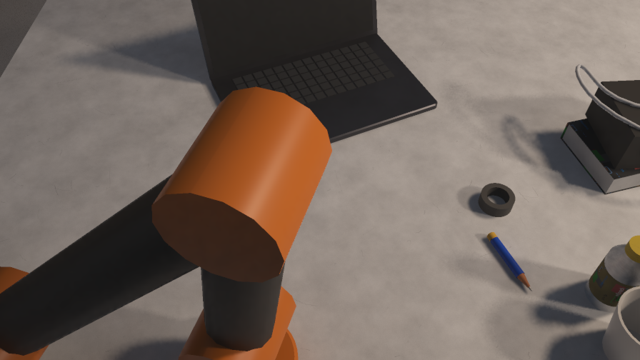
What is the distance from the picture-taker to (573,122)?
883 millimetres

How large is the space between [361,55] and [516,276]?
0.494 m

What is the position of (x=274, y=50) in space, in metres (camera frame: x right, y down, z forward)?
(-0.081, -0.232, 1.006)

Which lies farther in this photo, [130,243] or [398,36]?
[398,36]

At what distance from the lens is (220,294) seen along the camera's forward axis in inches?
17.65

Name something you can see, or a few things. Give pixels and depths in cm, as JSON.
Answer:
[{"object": "laptop", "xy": [311, 59], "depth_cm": 102.0}, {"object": "marker", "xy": [508, 258], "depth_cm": 74.8}]

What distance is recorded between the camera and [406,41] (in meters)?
1.077

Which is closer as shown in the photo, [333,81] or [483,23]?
[333,81]

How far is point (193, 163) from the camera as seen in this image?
34.5cm

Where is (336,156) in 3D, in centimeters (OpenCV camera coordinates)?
(2.6, -3.6, 88.3)

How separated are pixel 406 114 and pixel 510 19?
0.374m

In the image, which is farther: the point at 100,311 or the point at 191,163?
the point at 100,311

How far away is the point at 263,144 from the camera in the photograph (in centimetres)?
35.0

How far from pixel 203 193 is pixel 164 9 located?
931 millimetres

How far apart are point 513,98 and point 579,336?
0.438 metres

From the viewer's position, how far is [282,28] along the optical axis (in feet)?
3.247

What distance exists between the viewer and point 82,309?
0.469 meters

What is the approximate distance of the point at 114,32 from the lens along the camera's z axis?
109.5cm
